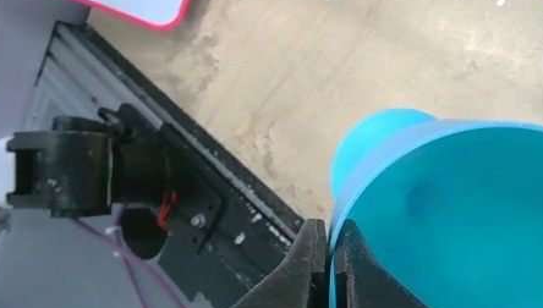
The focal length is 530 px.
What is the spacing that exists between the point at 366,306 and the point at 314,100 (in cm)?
38.8

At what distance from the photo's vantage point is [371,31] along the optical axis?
428 mm

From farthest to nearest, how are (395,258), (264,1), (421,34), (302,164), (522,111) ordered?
(264,1) > (302,164) > (421,34) > (522,111) > (395,258)

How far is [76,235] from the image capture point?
0.697 meters

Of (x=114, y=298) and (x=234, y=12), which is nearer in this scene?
(x=234, y=12)

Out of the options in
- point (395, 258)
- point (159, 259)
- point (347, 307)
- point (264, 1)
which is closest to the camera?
point (347, 307)

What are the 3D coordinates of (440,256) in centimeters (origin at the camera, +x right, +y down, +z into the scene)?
(5.8, 3.5, 17.4)

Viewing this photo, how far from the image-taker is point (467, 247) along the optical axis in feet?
0.557

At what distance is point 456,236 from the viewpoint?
17.2cm

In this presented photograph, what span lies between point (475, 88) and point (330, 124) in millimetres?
128

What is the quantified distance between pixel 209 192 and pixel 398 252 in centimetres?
37.1

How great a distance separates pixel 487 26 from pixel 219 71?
272 mm

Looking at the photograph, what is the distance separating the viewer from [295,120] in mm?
477

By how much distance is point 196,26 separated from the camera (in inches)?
22.44

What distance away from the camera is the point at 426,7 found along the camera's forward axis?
396mm

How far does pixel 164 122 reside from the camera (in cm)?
59.3

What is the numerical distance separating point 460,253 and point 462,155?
0.034m

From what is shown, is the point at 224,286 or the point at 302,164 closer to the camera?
the point at 302,164

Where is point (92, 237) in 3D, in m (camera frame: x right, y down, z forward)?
(-0.216, 0.103, 0.672)

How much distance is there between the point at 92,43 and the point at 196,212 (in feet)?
0.950

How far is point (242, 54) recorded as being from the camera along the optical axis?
52.4 cm

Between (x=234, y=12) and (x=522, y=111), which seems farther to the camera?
(x=234, y=12)

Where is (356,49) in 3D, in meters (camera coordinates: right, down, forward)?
(0.071, -0.086, 0.437)
